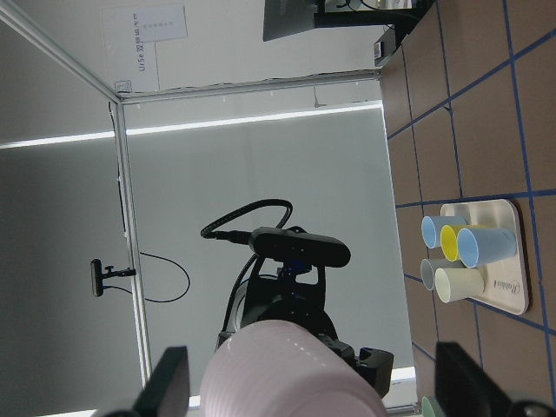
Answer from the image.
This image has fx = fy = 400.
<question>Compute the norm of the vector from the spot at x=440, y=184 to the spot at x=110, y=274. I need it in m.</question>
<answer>~1.081 meters</answer>
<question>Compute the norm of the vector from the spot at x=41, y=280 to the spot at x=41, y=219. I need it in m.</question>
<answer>~0.385 meters</answer>
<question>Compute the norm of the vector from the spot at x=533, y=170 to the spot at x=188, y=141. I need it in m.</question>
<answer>~2.173 meters</answer>
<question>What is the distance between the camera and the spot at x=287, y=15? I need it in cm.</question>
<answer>~122.5 centimeters</answer>
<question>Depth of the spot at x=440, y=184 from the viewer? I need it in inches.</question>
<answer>~40.8 inches</answer>
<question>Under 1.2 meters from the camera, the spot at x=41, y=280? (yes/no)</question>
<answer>no</answer>
